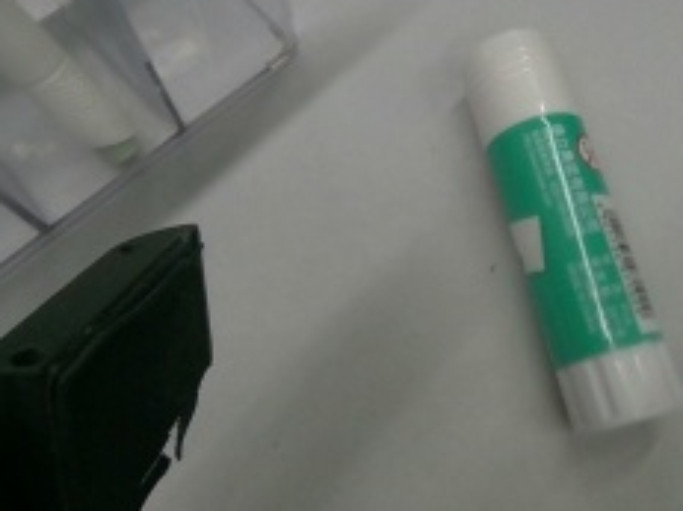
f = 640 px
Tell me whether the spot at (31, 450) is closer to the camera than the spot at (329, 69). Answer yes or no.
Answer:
Yes
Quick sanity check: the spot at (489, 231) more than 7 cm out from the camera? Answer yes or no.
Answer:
Yes
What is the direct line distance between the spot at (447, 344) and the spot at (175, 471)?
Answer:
6.8 cm
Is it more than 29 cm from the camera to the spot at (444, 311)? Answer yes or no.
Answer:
No
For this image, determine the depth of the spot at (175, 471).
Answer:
15.0 cm
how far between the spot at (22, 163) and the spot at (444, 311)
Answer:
11.6 cm
